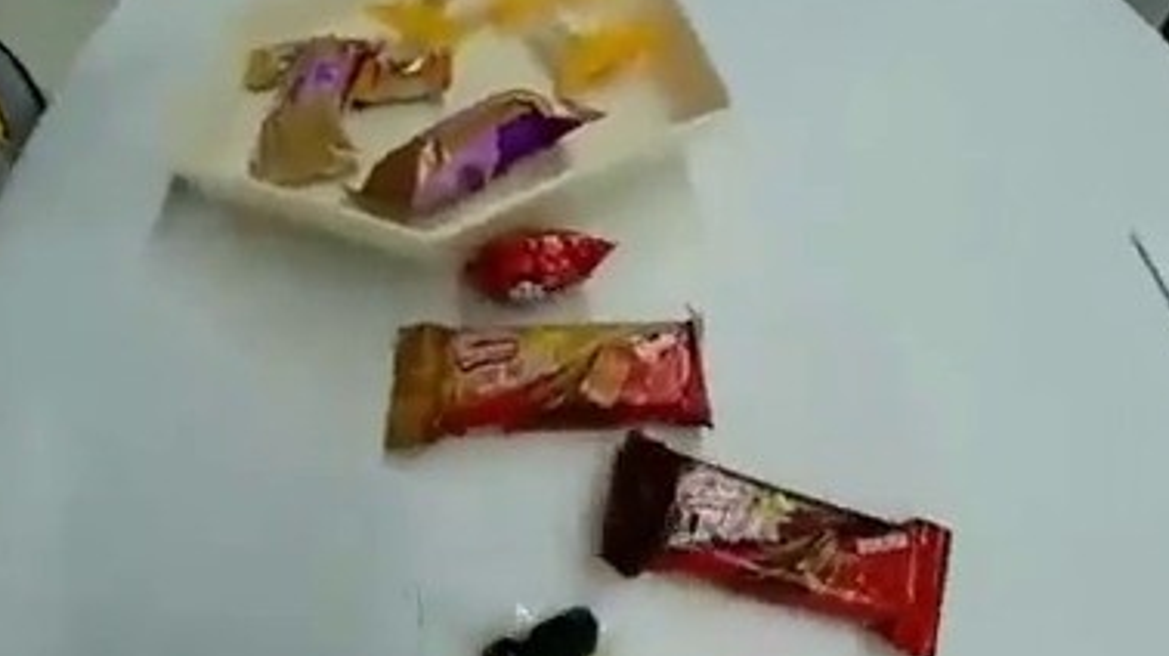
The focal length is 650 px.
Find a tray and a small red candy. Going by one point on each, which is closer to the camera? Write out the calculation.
Tray: at (650, 109), depth ≈ 22.8 cm
Small red candy: at (527, 264), depth ≈ 18.0 cm
Depths: 18.0 < 22.8
Closer: small red candy
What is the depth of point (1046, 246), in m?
0.223
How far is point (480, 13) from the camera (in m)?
0.242
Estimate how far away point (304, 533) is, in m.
0.158
